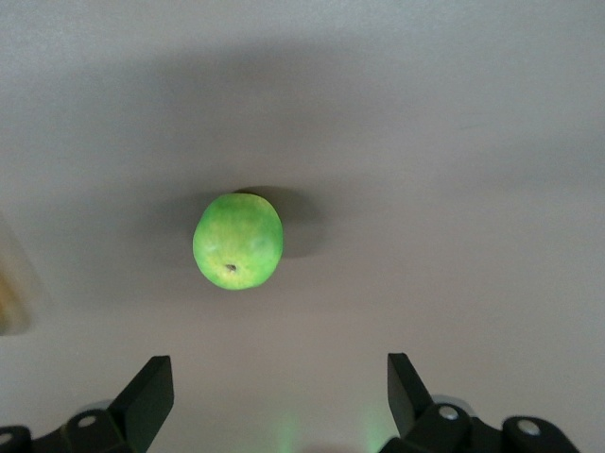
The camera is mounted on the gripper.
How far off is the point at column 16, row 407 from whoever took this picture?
Around 52.9 cm.
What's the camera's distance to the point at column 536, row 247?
Depth: 35.1 cm.
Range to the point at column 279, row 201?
Depth: 33.9 cm.
